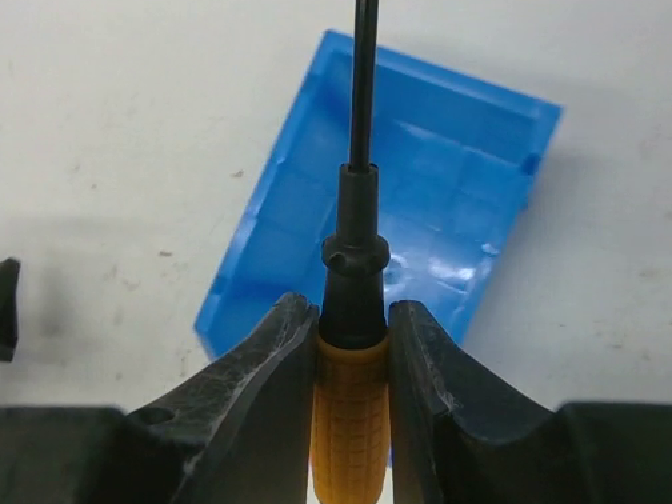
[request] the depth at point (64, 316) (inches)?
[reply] I'd estimate 20.6 inches.
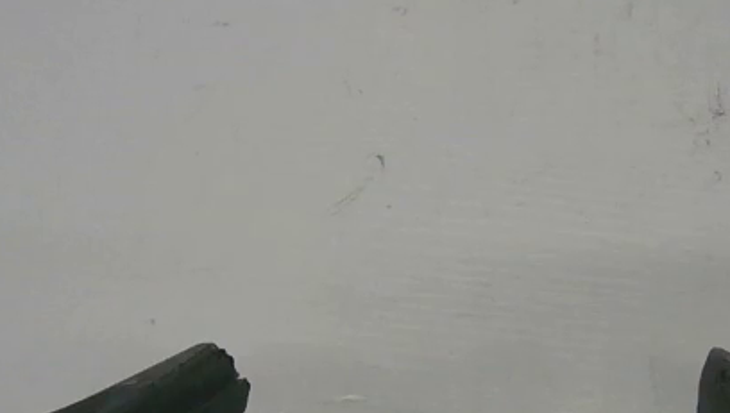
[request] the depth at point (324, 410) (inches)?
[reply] I'd estimate 7.5 inches.
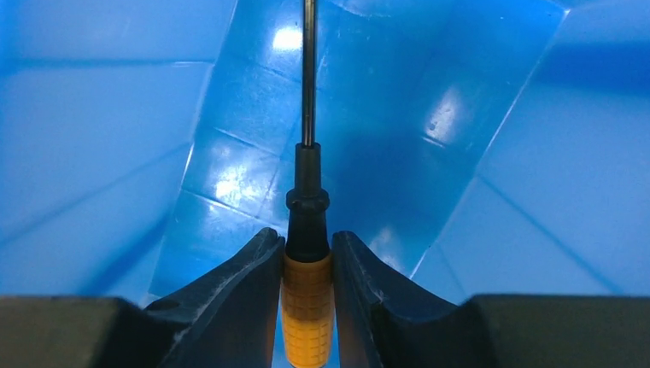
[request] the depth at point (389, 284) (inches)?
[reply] I'd estimate 3.4 inches.
